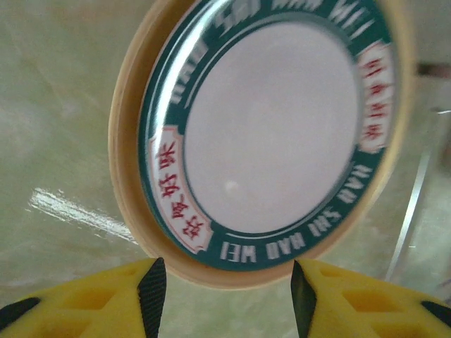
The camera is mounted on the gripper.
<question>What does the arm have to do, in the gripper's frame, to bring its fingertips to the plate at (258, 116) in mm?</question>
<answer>right by 17 mm, up by 19 mm, forward by 91 mm</answer>
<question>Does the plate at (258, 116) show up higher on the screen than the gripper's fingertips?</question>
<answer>yes</answer>
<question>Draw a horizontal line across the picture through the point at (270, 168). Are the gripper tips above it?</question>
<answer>no</answer>
